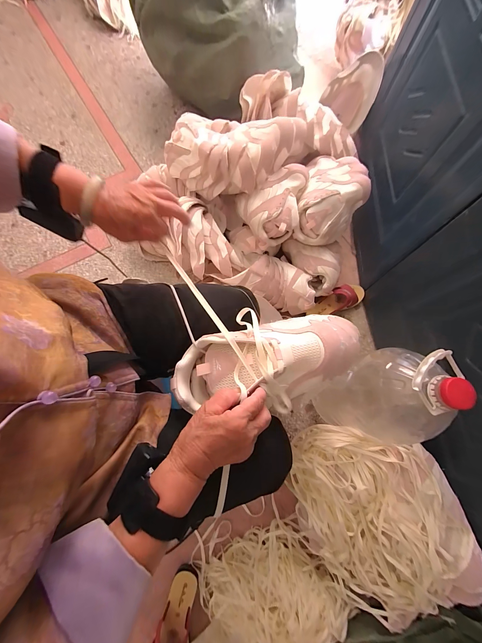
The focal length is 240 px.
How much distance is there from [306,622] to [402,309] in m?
0.799

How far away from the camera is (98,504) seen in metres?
0.268

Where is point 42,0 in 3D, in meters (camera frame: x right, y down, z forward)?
(-1.003, -1.607, 1.304)

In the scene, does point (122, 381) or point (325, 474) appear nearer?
point (122, 381)

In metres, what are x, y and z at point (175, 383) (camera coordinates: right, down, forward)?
(-0.091, 0.089, 0.338)

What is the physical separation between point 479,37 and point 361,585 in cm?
114.6

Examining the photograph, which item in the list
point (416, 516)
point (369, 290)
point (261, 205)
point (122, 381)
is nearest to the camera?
point (122, 381)

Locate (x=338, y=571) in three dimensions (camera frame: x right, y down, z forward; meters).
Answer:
(0.229, 0.593, 0.551)

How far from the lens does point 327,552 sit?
1.749 feet

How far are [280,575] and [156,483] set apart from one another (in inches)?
23.41

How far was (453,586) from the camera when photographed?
18.44 inches

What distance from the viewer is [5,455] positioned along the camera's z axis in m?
0.162

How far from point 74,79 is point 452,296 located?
66.89 inches

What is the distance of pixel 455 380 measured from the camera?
1.290 ft

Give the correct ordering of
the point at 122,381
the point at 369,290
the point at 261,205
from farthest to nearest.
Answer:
the point at 369,290 → the point at 261,205 → the point at 122,381

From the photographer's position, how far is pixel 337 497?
1.687 feet

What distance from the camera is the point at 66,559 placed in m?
0.198

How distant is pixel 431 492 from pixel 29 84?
208.9 cm

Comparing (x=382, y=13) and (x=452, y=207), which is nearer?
(x=452, y=207)

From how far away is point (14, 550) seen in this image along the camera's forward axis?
0.153 meters

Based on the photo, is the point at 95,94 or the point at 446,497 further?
the point at 95,94

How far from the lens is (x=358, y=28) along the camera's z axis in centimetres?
98.7

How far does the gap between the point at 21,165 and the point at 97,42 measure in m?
1.589
